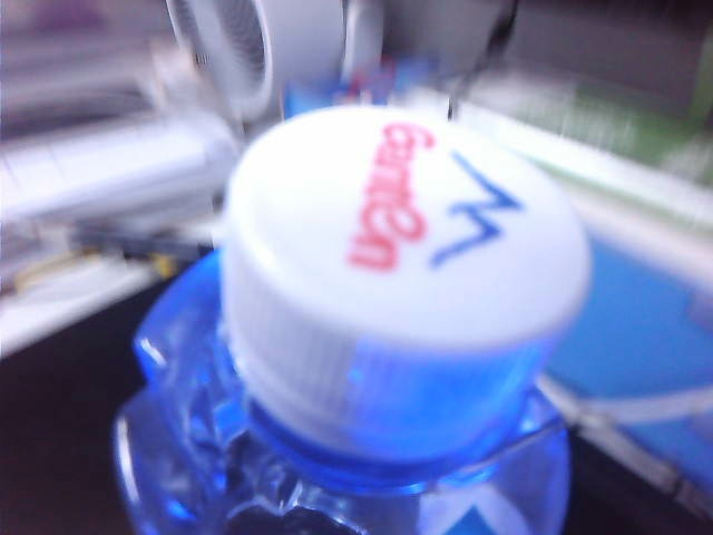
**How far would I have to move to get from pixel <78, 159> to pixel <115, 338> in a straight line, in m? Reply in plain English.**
The distance from pixel <78, 159> to pixel <115, 338> is 0.280 m.

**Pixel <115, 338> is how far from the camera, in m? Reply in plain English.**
Pixel <115, 338> has a depth from the camera of 0.319 m.

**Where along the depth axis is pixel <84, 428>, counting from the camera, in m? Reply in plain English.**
Measured from the camera, pixel <84, 428> is 0.269 m away.

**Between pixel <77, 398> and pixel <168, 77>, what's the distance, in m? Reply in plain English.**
The distance of pixel <77, 398> from pixel <168, 77> is about 0.493 m.

